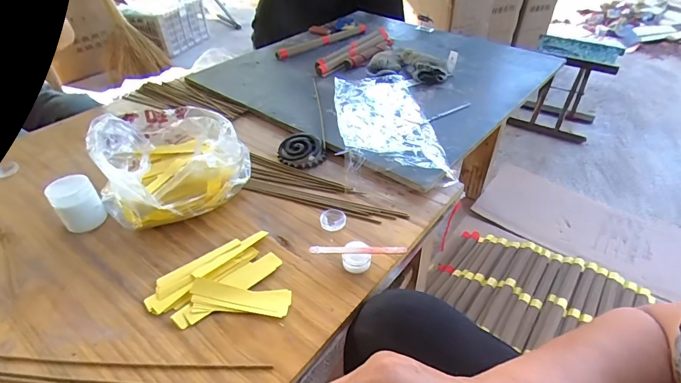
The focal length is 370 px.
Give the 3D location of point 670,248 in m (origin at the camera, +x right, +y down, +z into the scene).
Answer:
(0.893, 0.156, 1.013)

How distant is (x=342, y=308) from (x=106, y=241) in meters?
0.354

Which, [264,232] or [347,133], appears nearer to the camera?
[264,232]

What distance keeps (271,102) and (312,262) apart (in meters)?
0.464

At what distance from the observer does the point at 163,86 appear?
0.911 meters

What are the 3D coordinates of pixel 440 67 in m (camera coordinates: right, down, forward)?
(0.230, -0.285, 0.859)

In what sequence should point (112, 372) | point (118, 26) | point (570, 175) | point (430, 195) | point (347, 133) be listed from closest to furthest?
point (112, 372) → point (430, 195) → point (347, 133) → point (570, 175) → point (118, 26)

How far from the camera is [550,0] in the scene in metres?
1.950

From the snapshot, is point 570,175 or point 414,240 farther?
point 570,175

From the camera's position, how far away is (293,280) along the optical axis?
475mm

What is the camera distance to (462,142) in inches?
26.25

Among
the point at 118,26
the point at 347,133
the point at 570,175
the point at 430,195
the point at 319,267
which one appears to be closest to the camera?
the point at 319,267

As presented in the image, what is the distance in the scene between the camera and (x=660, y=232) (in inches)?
41.82

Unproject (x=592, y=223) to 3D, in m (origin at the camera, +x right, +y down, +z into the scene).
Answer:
(0.741, 0.094, 1.100)

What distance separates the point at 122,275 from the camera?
0.484 meters

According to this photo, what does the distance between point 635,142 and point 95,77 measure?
2.461 meters

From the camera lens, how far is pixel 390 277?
497 mm

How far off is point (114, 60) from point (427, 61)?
176.9 cm

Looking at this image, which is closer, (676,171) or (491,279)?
(491,279)

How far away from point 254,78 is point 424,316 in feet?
2.412

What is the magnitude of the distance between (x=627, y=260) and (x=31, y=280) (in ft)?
4.144

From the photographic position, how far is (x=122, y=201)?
540 mm

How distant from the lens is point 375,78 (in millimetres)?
841
